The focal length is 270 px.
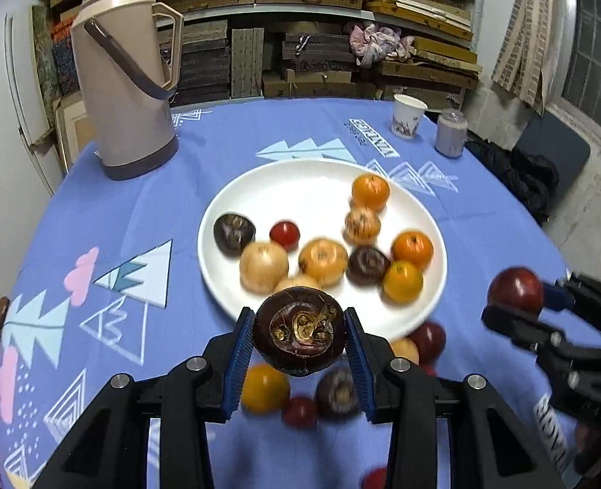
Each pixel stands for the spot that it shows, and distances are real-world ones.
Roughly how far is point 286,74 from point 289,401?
4.734ft

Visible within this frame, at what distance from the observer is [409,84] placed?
119.9cm

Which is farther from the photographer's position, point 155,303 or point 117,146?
point 117,146

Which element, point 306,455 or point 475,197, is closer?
point 306,455

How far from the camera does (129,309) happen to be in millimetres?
226

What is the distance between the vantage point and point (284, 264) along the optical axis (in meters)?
0.231

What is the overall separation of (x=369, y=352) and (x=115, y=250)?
322 mm

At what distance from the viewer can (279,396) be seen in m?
0.163

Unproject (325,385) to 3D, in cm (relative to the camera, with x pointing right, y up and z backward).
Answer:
(1.9, -10.5, -17.7)

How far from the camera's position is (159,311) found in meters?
0.229

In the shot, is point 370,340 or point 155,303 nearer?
point 370,340

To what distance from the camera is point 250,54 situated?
42.29 inches

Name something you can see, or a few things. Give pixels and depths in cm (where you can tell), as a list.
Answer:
- white round plate (320, 182): 34.8 cm
- dark brown water chestnut (299, 330)
- blue desk (135, 213): 32.2 cm

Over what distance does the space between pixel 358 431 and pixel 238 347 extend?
0.150 meters

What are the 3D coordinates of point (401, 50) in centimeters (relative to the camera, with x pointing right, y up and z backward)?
(53.4, 102.8, -105.1)

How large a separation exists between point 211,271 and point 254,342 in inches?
5.29

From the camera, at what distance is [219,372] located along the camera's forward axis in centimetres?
7.5

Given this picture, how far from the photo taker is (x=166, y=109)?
373 millimetres
